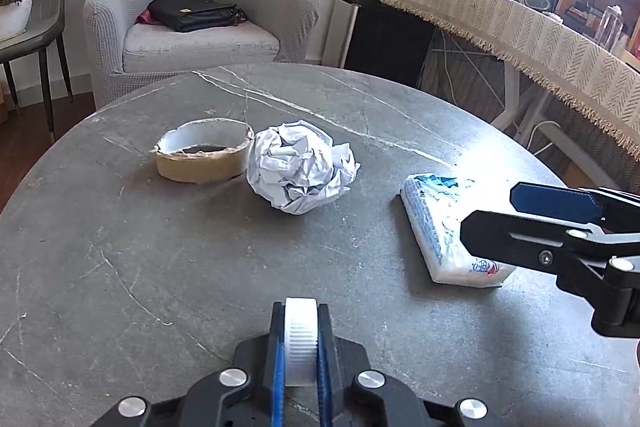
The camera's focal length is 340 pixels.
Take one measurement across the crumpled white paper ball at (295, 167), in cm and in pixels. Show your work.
Real span: about 5.4 cm
Endpoints: (250, 143), (344, 193)
Span in the image = sqrt((344 - 250)^2 + (193 - 143)^2) = 106 px
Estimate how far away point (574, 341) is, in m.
0.143
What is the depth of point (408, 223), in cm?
18.8
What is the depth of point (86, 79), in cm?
121.6
